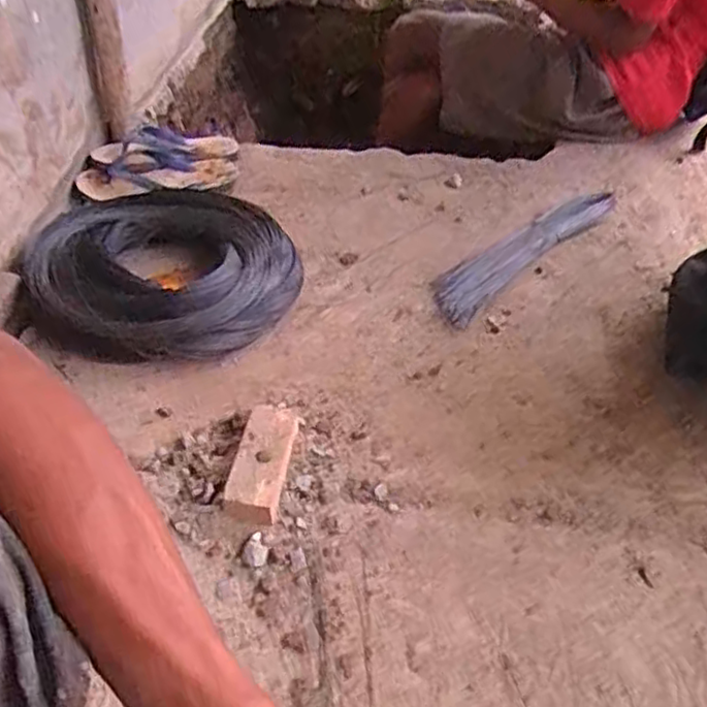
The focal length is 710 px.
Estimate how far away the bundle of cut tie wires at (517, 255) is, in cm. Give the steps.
Edges: (445, 320), (611, 191)
Real span ≈ 32.3 cm
Span in pixels = √((611 - 445)² + (320 - 191)²) = 210 px
Distance = focal length · real span / span in pixels = 710 · 32.3 / 210 = 109.2 cm
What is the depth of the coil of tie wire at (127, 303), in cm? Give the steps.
Edges: (19, 275), (303, 275)
Real span ≈ 40.8 cm
Span in pixels = 303 - 19 = 284 px
Distance = focal length · real span / span in pixels = 710 · 40.8 / 284 = 102.0 cm
